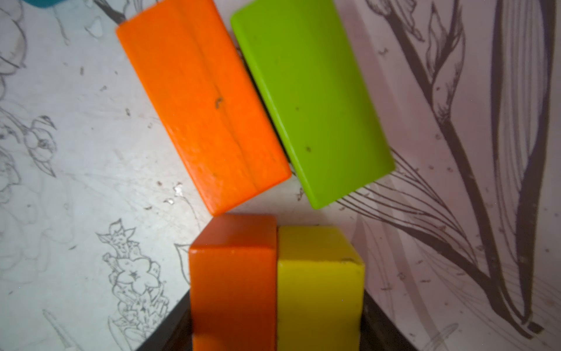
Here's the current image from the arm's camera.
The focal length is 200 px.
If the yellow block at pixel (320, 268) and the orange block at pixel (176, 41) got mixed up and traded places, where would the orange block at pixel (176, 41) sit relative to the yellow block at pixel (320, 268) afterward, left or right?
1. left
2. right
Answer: 2
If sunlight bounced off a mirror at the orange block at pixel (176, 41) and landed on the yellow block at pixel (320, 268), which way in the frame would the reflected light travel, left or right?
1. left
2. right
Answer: 2
